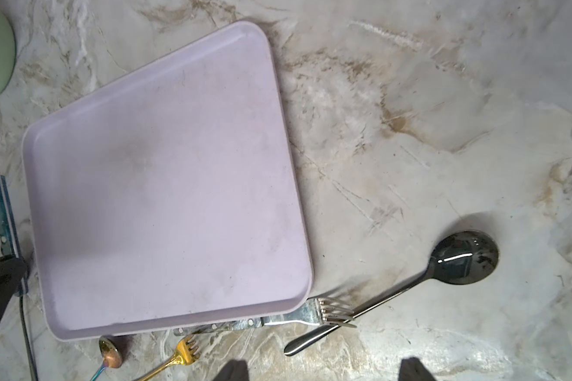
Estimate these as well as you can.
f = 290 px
(1) Which direction, left or right from the camera's perspective, does the silver fork at 320,311 travel if someone pushes it directly away from the ornate gold fork at 151,374?
Solution: Right
(2) If you were moving the ornate gold fork at 151,374 instead, would you move it left or right, as the camera sees it, to put it dead centre?
Solution: Right
(3) If this image were rotated 180 degrees, which side of the black spoon at 392,294 would the gripper be on, right or left?
Solution: Right
